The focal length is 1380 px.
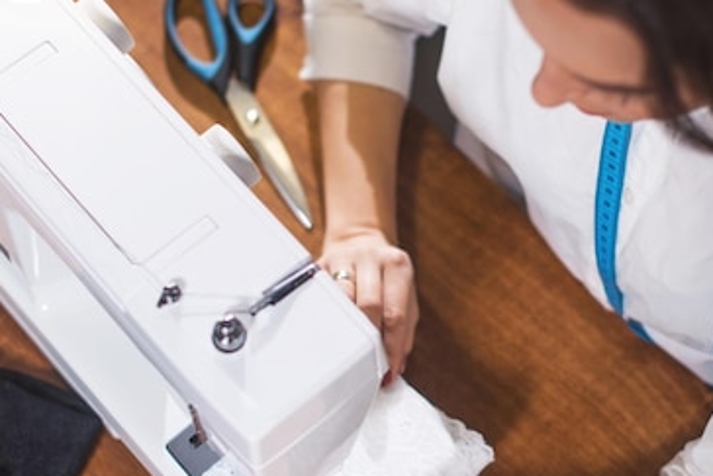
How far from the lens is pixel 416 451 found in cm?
118

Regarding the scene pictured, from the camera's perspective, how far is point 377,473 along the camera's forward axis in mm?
1179

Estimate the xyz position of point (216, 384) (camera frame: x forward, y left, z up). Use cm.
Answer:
(94, 9, -10)

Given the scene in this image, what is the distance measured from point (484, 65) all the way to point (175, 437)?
0.46 m

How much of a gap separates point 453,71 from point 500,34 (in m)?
0.09

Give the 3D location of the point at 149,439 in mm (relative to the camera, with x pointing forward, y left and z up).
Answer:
(1202, 177, -174)

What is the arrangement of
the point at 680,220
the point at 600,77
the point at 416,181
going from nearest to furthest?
the point at 600,77 → the point at 680,220 → the point at 416,181

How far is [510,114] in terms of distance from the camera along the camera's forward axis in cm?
133

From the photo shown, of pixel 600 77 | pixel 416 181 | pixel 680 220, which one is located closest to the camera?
pixel 600 77

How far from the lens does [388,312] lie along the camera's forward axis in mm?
1279

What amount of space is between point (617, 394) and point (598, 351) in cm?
5

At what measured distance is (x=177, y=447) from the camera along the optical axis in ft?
3.87

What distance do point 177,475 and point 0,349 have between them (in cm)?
26

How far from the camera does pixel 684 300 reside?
1257 millimetres

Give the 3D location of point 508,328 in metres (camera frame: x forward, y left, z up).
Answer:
(1.35, -0.15, -0.09)

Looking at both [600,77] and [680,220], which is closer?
[600,77]

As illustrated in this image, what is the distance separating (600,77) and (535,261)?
49cm

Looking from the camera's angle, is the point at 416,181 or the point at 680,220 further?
the point at 416,181

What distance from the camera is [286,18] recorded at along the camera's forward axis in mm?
1483

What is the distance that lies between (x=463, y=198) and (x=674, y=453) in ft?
1.09

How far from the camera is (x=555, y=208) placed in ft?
4.36

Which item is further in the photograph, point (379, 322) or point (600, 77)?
point (379, 322)

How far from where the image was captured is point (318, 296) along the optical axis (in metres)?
0.96
